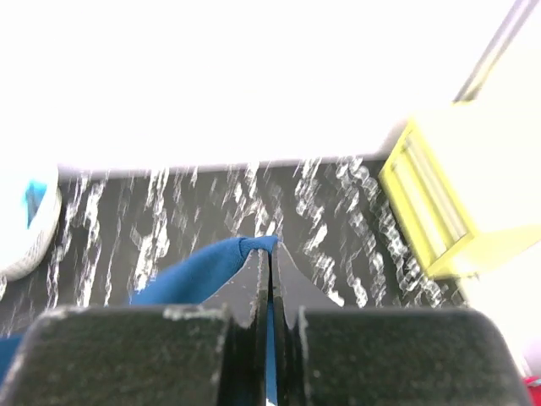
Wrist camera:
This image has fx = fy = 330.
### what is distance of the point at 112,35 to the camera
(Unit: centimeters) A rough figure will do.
About 50 centimeters

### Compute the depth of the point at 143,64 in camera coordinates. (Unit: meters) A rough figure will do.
About 0.55 meters

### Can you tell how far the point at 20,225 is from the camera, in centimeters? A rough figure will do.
About 59 centimeters

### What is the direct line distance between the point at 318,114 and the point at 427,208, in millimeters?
About 288 millimeters

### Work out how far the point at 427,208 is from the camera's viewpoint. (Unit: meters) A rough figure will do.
About 0.64 meters

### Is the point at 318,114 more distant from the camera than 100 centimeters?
No

